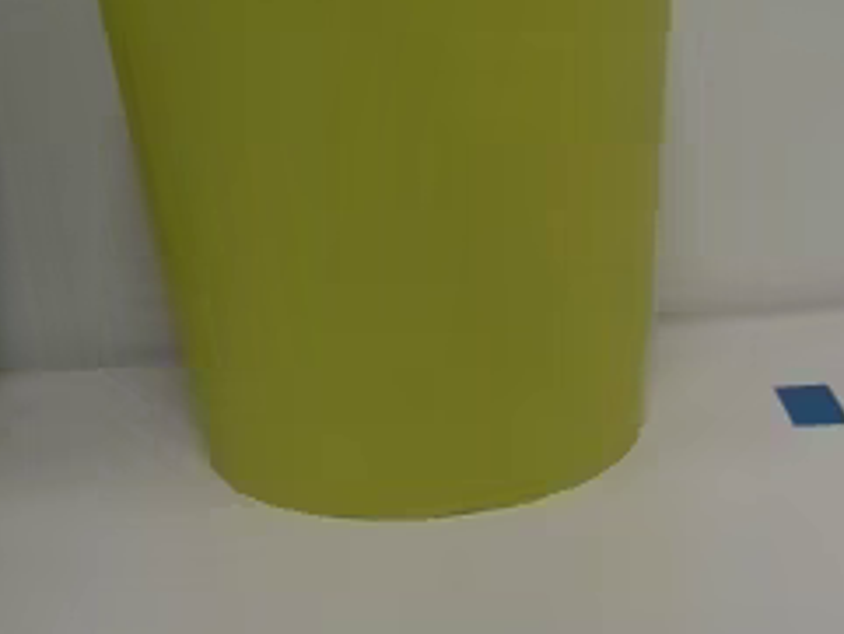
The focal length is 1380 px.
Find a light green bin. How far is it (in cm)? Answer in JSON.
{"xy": [390, 82], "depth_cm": 38.4}
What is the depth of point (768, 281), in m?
0.58
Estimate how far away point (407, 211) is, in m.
0.40
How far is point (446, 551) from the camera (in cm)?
41.5
